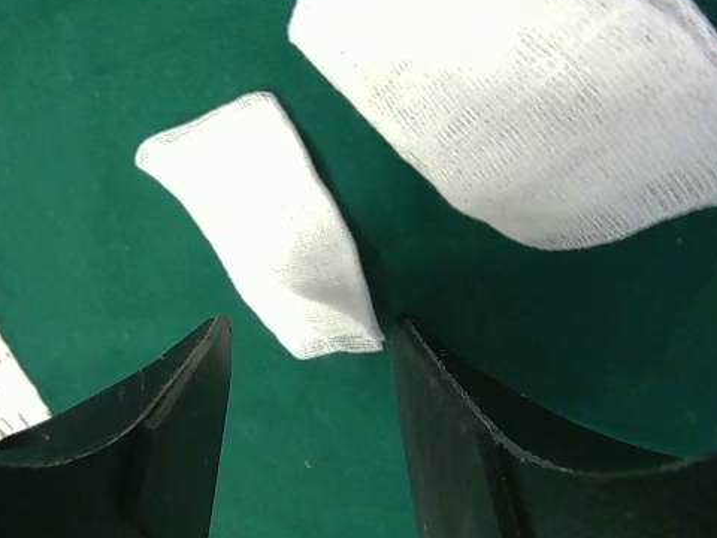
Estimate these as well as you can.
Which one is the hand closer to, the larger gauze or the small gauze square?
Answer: The small gauze square.
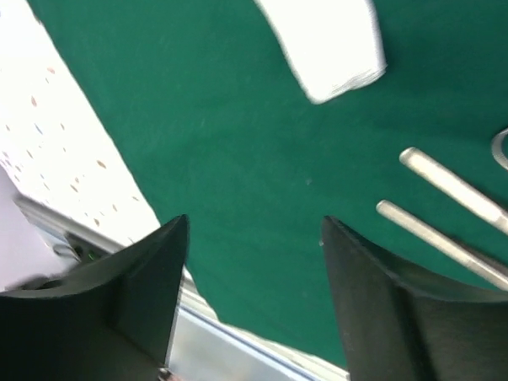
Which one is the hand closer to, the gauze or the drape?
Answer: The gauze.
